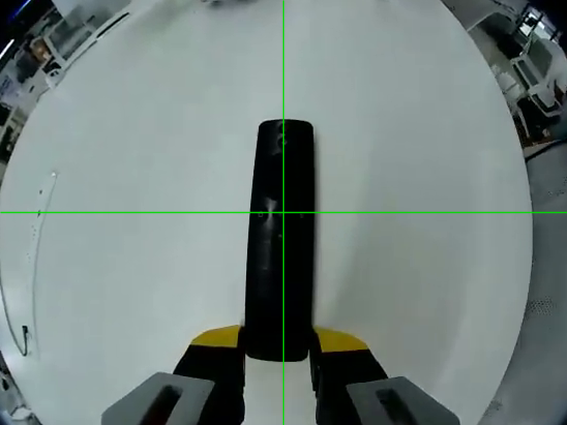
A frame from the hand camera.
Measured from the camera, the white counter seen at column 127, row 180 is 152 mm away.
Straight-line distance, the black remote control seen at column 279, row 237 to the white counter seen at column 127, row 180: 144 mm.
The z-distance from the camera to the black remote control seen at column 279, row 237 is 113 mm.
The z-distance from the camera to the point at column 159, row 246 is 137 mm.
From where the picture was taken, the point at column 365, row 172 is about 142 mm away.
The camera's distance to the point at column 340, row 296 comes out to 124 mm.
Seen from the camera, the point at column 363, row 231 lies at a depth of 132 mm.
